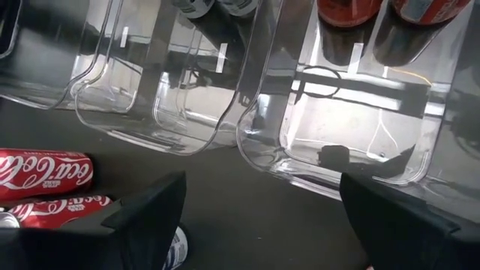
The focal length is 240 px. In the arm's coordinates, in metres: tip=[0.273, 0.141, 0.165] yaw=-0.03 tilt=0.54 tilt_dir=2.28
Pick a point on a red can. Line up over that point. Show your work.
Red can: at (39, 172)
Going straight down, the gripper lands at: (307, 157)
Error right in the picture ≈ -0.316 m
Error up in the picture ≈ -0.023 m
Picture right, in the arm's axes = (cos(yaw), sin(yaw)) = (cos(-0.03), sin(-0.03)) = (1.000, -0.030)
Picture up, in the arm's axes = (-sin(yaw), cos(yaw)) = (0.030, 1.000)
Move = error right × picture right + error up × picture up = -0.316 × (1.000, -0.030) + (-0.023) × (0.030, 1.000) = (-0.317, -0.014) m
Target = tip + move = (0.273, 0.141) + (-0.317, -0.014) = (-0.044, 0.127) m
Distance to move = √((-0.317)² + (-0.014)²) = 0.317 m
Lined up to begin with (within 0.02 m)? 0.317 ≥ 0.02, so no
